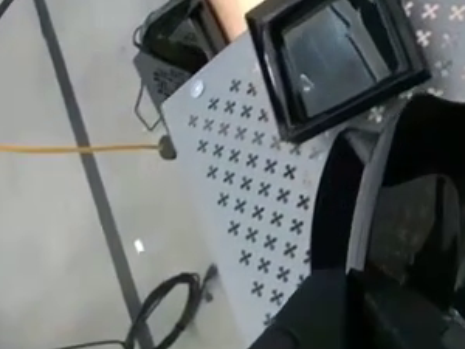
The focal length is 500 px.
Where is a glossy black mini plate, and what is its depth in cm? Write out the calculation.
Position in the image: (341, 59)
Edges: (261, 70), (401, 3)
Span in the image = sqrt((401 - 261)^2 + (70 - 3)^2) = 155 px
Physical span: about 6.5 cm
Distance from the camera = focal length * physical span / span in the image = 500 * 6.5 / 155 = 21.0 cm
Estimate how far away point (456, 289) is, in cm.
13.9
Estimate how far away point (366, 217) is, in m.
0.105
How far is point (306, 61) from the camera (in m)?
0.217
